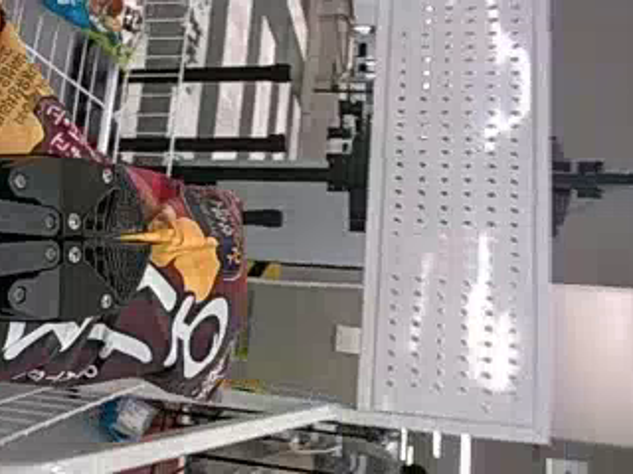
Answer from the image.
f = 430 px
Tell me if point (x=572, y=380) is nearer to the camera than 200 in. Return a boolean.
true
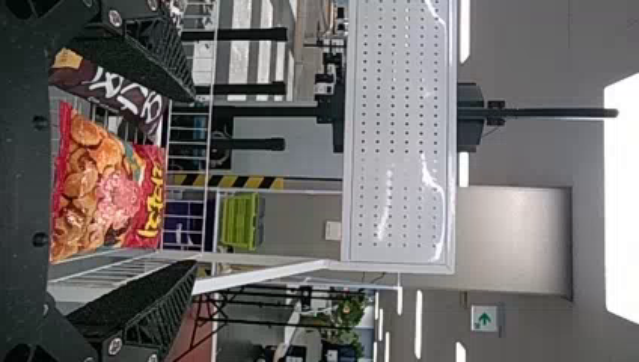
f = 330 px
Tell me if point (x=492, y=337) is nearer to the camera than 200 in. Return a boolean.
true
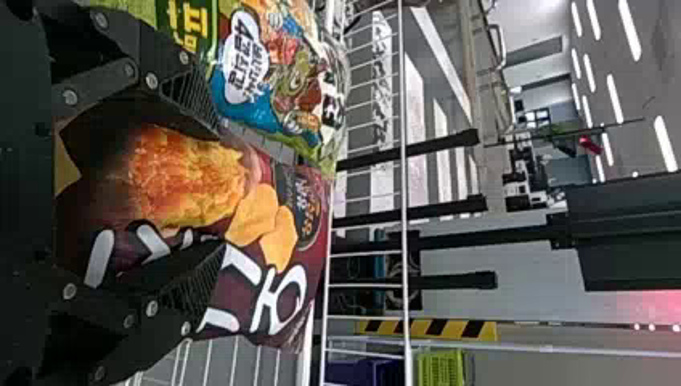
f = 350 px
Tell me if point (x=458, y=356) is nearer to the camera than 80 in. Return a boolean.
true
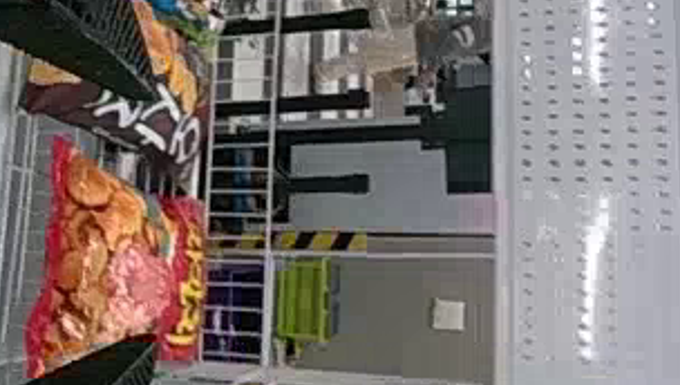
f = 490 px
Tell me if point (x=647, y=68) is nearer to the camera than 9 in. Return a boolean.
false
